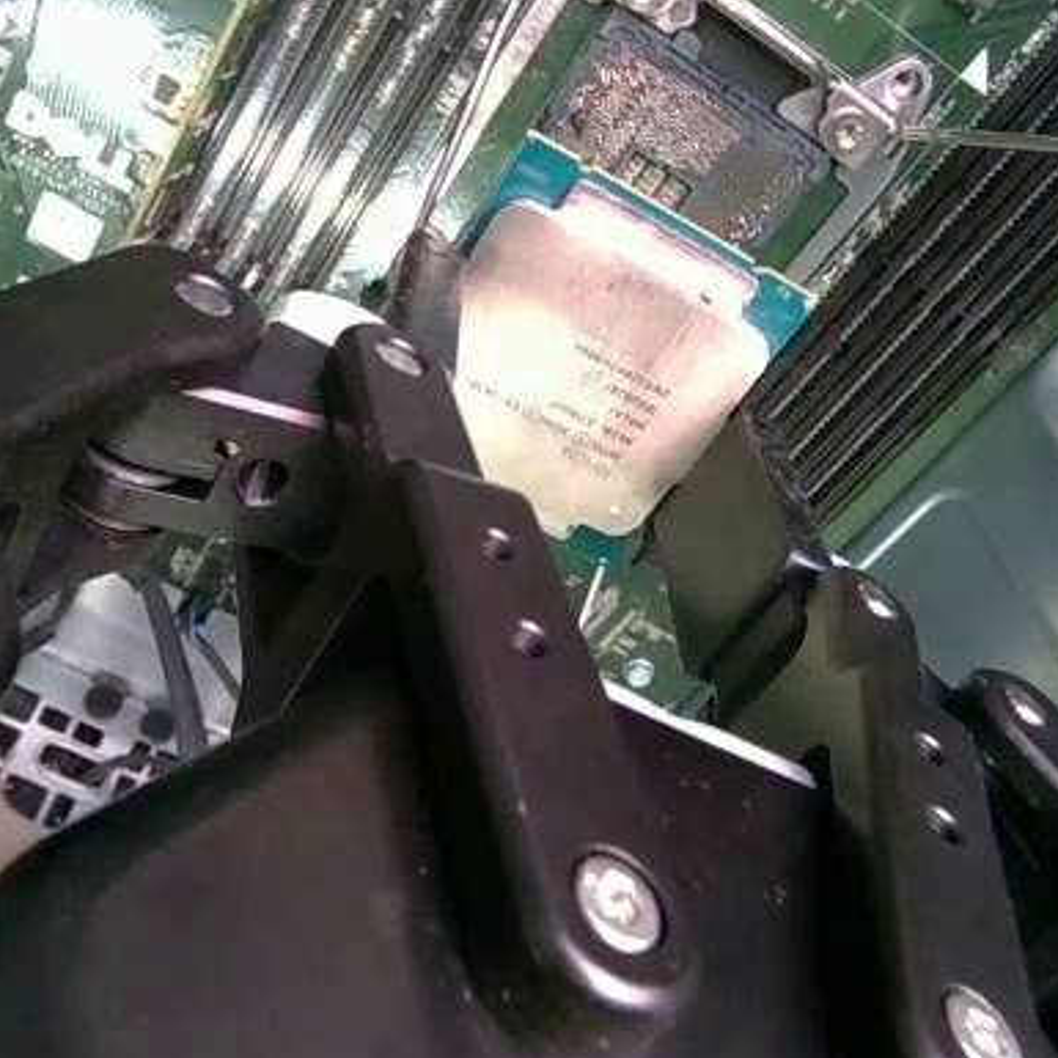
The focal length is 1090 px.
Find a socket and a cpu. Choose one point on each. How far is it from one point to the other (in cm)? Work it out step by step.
Socket: at (707, 94), depth ≈ 20.3 cm
Cpu: at (630, 375), depth ≈ 15.1 cm
Offset in the image plane ≈ 6.0 cm
Depth offset = 20.3 - 15.1 = 5.2 cm
Total distance = √(offset in the image plane² + depth offset²) = √(6.0² + 5.2²) = 7.9 cm
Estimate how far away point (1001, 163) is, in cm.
20.8
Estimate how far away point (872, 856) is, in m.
0.081
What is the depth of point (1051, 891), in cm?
10.3
